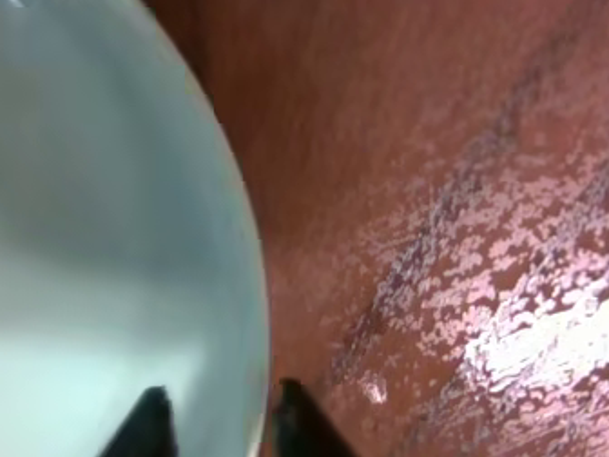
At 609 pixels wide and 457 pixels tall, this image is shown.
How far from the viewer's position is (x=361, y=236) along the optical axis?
0.416ft

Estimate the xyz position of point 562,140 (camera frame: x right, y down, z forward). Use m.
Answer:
(0.048, -0.017, 0.121)

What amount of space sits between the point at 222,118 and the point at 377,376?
67 millimetres

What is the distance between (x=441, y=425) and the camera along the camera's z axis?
13.9 centimetres

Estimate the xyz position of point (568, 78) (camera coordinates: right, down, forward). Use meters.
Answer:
(0.048, -0.028, 0.117)

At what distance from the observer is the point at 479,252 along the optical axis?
127mm

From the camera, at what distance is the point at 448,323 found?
0.433 ft

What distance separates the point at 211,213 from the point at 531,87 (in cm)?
6.5

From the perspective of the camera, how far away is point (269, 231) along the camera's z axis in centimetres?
12.6

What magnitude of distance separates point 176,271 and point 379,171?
46mm

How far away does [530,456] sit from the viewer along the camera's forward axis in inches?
5.56

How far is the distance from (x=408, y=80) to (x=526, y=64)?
0.021m

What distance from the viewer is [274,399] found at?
139 mm

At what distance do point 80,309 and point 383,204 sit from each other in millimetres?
66

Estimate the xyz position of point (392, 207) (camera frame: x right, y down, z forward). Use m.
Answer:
(0.017, -0.004, 0.125)

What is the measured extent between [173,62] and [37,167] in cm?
3.4

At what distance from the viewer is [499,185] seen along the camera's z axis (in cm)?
12.3

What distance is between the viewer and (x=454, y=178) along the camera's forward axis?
0.123 meters
